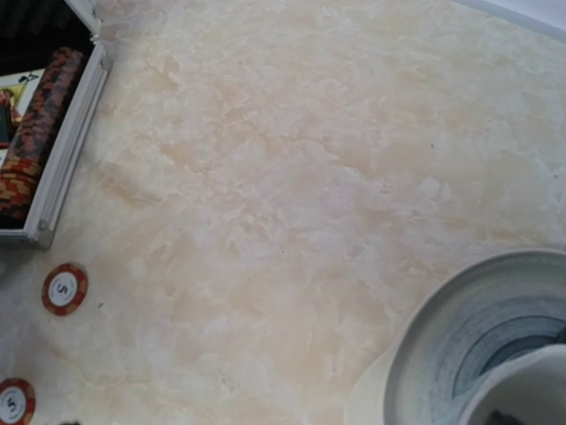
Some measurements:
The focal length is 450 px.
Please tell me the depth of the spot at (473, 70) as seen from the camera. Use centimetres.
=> Around 35 cm.
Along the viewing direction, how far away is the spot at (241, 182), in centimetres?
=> Around 34 cm.
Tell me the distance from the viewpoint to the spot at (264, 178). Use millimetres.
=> Around 337 mm.
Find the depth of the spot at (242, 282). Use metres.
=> Around 0.30 m.
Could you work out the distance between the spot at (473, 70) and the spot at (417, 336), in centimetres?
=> Around 23 cm.
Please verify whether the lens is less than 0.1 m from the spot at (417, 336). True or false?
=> False.
